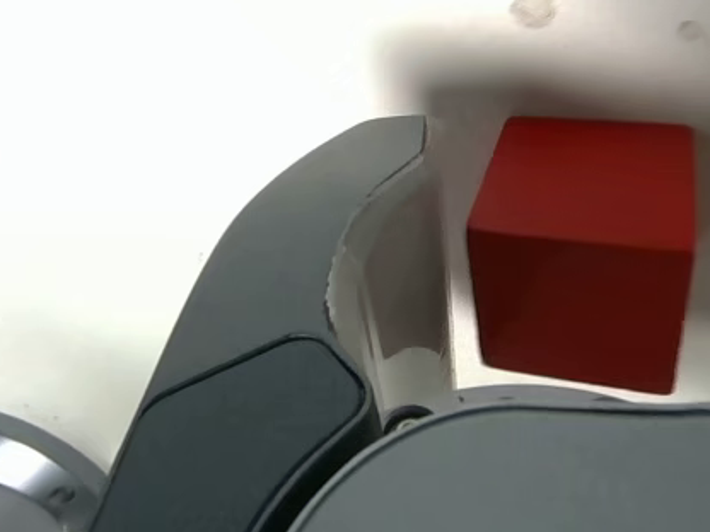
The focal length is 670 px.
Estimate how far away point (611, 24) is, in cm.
13.2
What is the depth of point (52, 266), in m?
0.250
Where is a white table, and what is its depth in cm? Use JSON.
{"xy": [149, 31], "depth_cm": 16.7}
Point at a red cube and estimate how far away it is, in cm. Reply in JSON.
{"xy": [584, 244], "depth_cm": 11.1}
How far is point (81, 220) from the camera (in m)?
0.226
